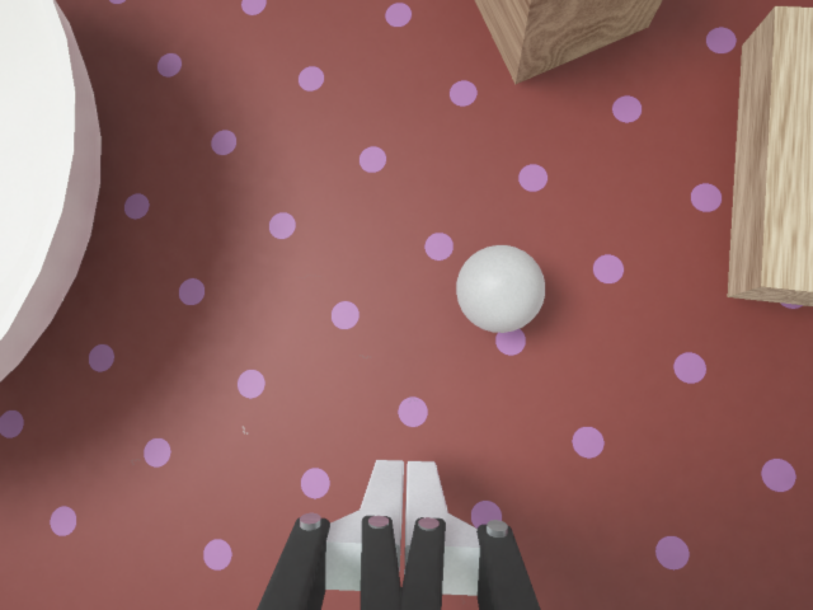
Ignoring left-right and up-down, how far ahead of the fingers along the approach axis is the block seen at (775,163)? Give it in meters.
0.017 m

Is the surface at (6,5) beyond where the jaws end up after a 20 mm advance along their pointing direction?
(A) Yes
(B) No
(A)

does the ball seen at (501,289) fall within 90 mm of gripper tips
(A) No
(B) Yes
(B)

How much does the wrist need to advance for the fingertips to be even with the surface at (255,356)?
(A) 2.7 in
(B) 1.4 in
(B)

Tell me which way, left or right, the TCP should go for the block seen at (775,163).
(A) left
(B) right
(B)

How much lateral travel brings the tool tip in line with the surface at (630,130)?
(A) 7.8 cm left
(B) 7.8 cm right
(B)

